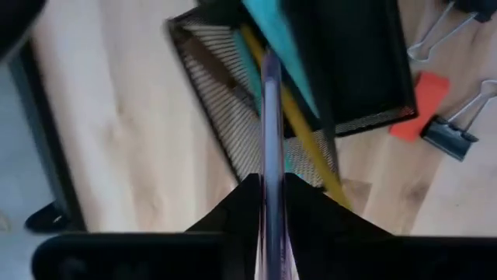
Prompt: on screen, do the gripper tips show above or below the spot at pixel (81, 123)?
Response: below

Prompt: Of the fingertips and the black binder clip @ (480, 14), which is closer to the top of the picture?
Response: the black binder clip @ (480, 14)

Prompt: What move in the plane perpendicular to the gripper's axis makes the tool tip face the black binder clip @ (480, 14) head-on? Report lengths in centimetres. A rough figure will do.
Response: right by 13 cm, up by 8 cm

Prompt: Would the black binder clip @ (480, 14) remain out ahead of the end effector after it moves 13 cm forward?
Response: no

